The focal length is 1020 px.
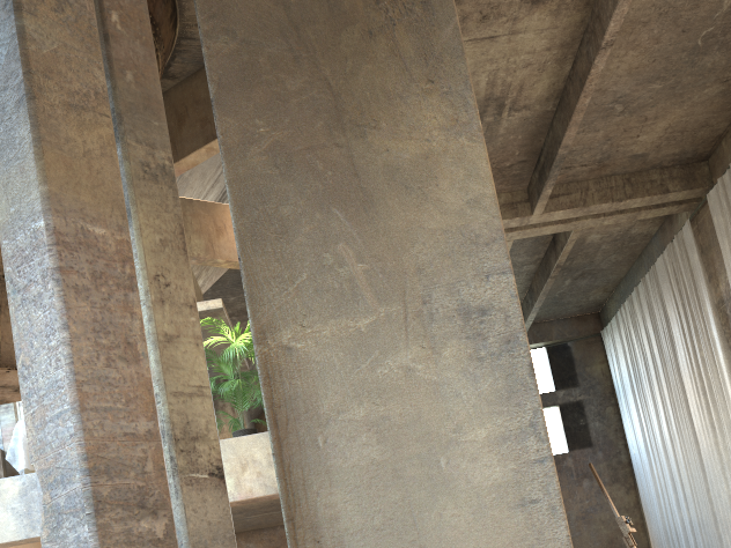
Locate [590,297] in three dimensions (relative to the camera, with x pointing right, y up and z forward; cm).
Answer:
(602, -62, 2734)

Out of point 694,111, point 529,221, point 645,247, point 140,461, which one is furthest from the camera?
point 645,247

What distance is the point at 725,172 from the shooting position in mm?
19048

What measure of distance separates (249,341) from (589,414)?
17096mm

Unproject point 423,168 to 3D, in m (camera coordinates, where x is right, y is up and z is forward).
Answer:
(0.25, 0.43, 4.38)

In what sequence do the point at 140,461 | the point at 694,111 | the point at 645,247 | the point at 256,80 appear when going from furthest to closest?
the point at 645,247 > the point at 694,111 > the point at 256,80 > the point at 140,461

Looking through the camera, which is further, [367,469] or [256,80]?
[256,80]

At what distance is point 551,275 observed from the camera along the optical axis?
2329cm

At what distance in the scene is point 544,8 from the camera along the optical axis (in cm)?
1450

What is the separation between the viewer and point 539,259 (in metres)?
23.8

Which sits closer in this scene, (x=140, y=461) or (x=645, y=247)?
(x=140, y=461)

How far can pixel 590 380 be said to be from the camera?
28400 millimetres

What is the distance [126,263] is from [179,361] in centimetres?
176

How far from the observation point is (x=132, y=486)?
3.26 meters

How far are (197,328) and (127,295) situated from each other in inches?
75.8

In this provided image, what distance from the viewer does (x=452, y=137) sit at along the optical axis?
14.5 feet

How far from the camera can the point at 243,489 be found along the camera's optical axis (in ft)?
36.3

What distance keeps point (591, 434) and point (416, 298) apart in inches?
978

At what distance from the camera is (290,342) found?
13.5 ft

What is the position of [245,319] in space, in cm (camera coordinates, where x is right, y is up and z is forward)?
(-259, -100, 2239)

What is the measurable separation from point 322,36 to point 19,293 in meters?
1.79

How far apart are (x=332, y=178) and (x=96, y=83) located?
1.00 metres
